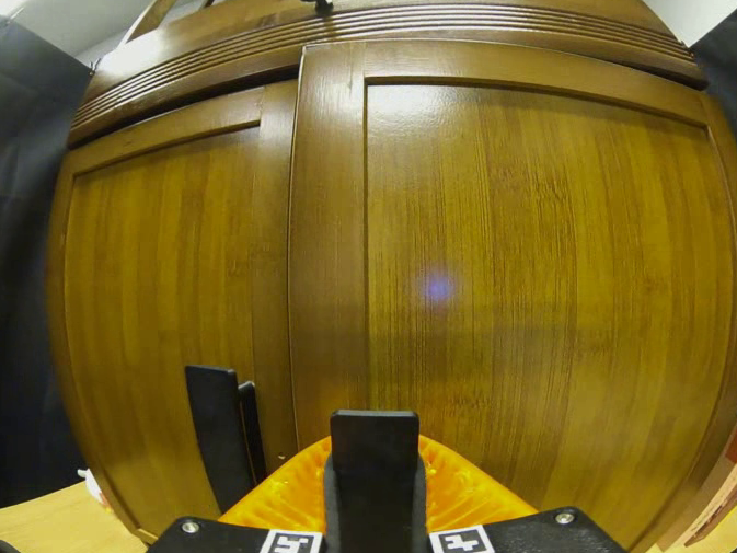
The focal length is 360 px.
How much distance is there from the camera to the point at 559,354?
6.30 inches

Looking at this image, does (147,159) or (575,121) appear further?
(147,159)

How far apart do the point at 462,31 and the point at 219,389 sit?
11.26 inches

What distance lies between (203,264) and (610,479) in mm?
309

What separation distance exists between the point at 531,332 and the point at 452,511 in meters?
0.111

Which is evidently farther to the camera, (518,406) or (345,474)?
(518,406)

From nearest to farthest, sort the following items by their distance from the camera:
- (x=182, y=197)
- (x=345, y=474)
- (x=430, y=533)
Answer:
(x=430, y=533) < (x=345, y=474) < (x=182, y=197)

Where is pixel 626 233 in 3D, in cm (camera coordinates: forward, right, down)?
(15.6, 14.4, -2.7)

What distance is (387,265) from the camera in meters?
0.166

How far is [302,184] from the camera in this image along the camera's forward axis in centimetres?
16.8

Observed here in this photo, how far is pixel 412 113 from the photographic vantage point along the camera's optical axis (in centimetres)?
16.6

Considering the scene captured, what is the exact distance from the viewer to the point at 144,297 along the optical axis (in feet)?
0.709

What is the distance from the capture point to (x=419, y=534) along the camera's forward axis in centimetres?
6.8

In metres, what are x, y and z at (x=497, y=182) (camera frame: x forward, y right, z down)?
(0.164, 0.066, -0.054)

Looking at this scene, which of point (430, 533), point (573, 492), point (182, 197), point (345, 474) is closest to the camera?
point (430, 533)

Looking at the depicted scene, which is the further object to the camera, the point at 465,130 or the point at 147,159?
the point at 147,159

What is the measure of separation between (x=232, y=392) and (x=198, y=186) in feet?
0.495

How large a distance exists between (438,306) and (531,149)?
10.8cm

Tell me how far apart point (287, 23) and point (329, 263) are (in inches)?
8.92

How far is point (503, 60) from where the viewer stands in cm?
15.4

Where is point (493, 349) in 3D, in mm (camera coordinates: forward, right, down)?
(164, 62, 42)

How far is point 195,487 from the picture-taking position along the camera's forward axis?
0.210 meters

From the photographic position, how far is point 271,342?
0.189m
